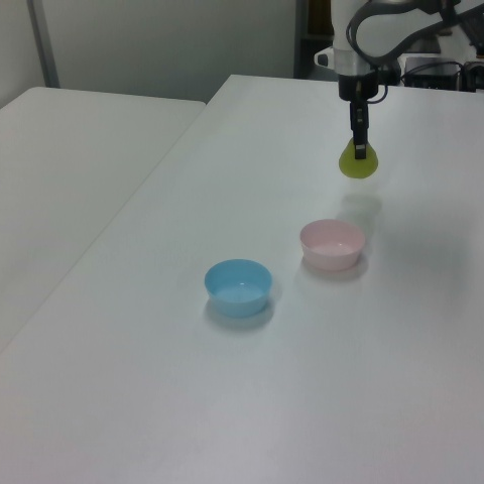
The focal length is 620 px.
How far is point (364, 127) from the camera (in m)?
1.165
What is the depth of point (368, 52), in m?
1.000
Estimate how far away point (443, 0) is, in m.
0.911
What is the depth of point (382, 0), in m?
0.987
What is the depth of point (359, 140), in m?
1.197
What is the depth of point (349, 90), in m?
1.161
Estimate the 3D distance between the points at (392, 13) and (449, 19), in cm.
8.4
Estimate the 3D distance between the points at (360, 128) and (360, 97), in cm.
5.8
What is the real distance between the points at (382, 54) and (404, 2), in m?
0.083
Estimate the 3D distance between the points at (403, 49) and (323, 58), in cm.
22.7
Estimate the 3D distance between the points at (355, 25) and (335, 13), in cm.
10.5
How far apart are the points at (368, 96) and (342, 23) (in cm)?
14.9
